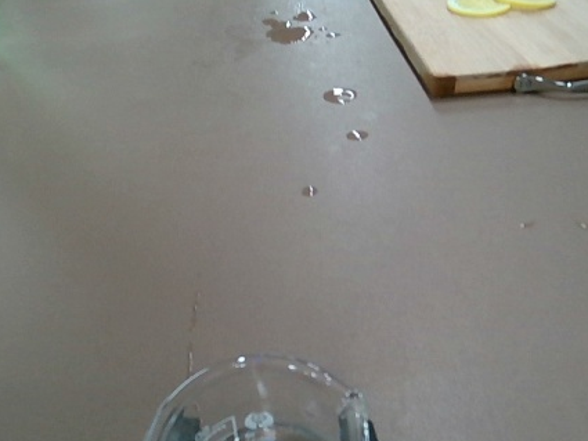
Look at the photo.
[request] When you look at this photo, can you tell me which of the two, the spot at <353, 402> or the surface at <194, 279>, is positioned farther away from the camera that took it?
[reply] The surface at <194, 279>.
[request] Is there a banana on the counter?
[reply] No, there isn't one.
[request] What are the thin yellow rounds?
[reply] They look like lemon slices.
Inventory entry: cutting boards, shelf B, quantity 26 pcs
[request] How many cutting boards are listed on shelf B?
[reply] The inventory lists 26 pcs.
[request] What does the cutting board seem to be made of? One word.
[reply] Wood
